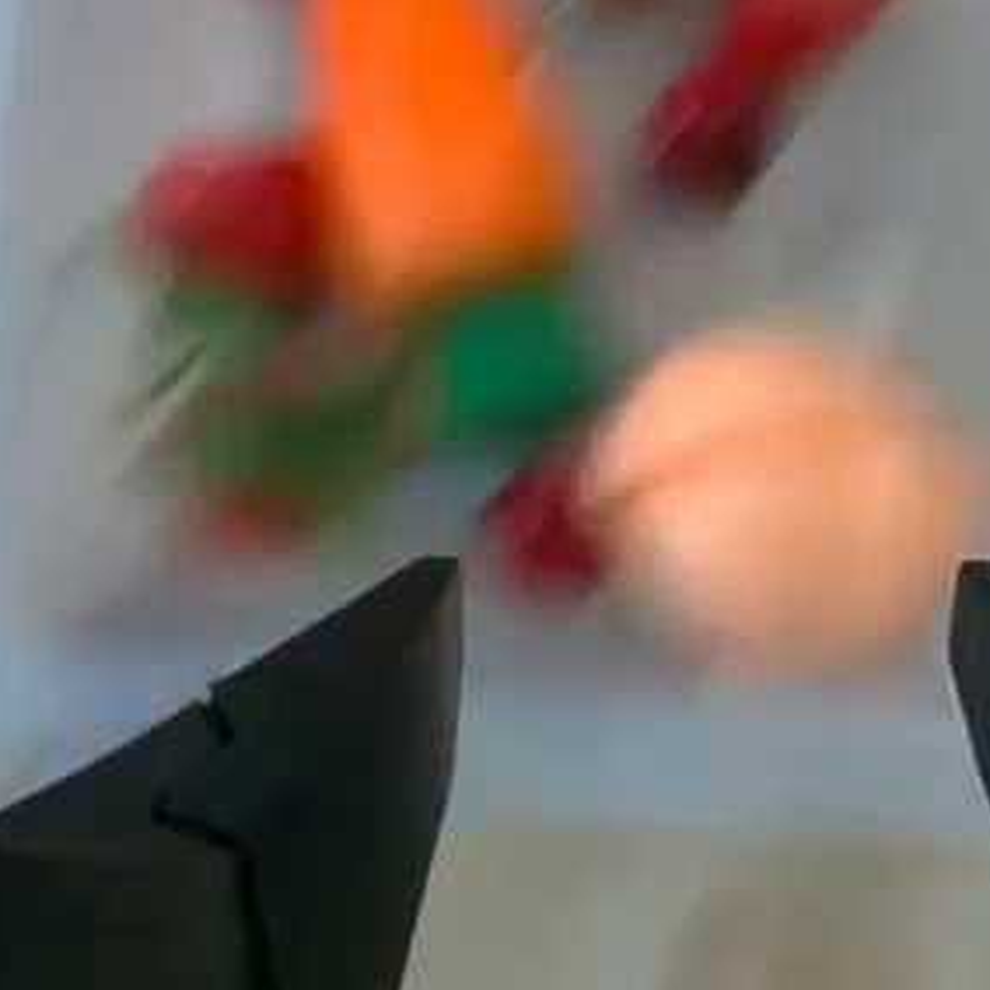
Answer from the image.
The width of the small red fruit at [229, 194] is 2.8 cm.
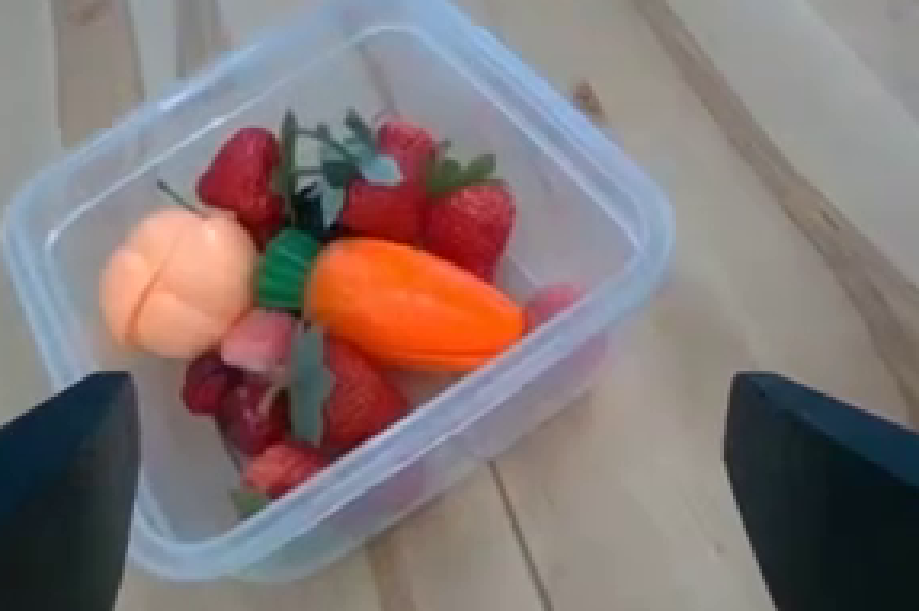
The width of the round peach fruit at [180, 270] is 5.0 cm.
